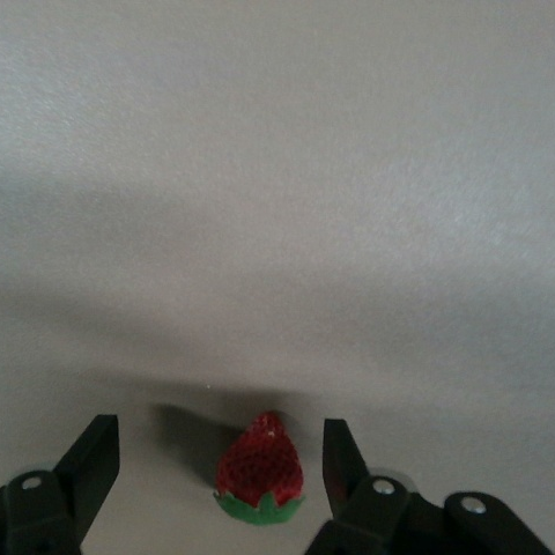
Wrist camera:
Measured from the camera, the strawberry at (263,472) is 15.6 cm away.
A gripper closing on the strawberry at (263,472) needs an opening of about 3.2 cm.
